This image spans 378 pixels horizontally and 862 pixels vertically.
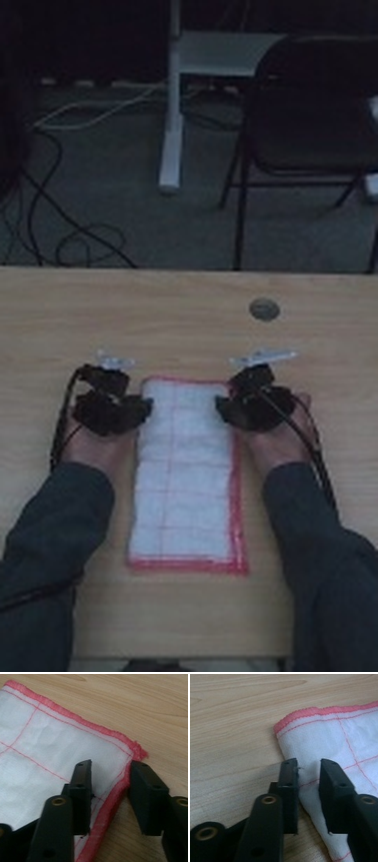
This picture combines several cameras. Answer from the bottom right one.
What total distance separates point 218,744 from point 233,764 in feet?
0.060

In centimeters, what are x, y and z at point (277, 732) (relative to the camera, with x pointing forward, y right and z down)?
(11.6, -0.4, -2.4)

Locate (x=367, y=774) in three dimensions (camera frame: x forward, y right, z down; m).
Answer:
(0.107, 0.054, 0.004)

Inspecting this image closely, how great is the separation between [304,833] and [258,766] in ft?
0.168

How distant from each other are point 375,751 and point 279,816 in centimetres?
9.4

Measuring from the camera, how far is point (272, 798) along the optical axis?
71mm

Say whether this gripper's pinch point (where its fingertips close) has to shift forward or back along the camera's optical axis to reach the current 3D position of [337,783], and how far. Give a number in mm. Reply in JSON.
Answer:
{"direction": "back", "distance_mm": 40}

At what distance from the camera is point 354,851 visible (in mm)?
66

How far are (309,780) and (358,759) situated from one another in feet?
0.135

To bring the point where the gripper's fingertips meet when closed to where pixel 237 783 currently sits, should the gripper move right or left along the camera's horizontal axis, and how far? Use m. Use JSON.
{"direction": "left", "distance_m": 0.044}

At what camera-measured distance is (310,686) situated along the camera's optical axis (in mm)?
156

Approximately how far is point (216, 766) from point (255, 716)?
48 millimetres

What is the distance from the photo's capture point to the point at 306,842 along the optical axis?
3.90 inches

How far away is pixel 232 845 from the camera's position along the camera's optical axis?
6.2cm

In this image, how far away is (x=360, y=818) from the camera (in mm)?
61

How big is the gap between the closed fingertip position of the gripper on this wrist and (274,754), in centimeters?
2.8

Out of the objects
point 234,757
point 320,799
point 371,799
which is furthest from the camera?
point 234,757

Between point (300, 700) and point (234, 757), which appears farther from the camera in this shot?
point (300, 700)

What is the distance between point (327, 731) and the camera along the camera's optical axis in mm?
113

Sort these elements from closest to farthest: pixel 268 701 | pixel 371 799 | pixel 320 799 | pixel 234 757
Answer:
pixel 371 799 → pixel 320 799 → pixel 234 757 → pixel 268 701

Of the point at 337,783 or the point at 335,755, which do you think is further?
the point at 335,755

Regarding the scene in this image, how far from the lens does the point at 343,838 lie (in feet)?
0.280

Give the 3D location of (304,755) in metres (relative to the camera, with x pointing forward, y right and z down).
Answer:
(0.101, 0.013, -0.007)

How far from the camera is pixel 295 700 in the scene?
145mm

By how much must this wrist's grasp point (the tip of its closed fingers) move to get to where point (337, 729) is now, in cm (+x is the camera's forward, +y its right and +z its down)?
(0.7, 2.3, -3.5)

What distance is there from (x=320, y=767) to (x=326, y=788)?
0.048 feet
